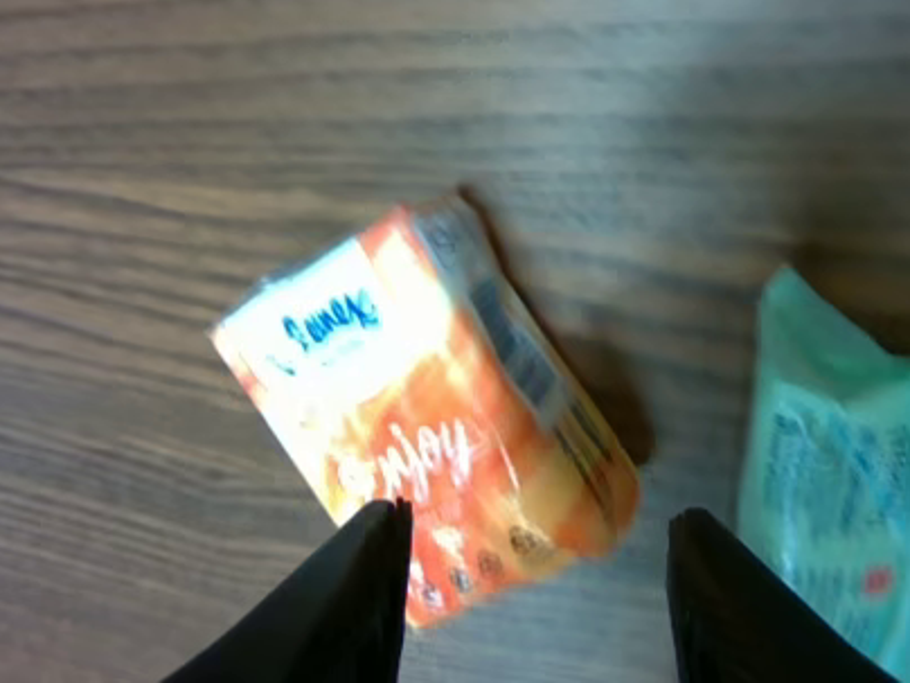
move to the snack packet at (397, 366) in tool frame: left: 0.024 m, up: 0.005 m, forward: 0.034 m
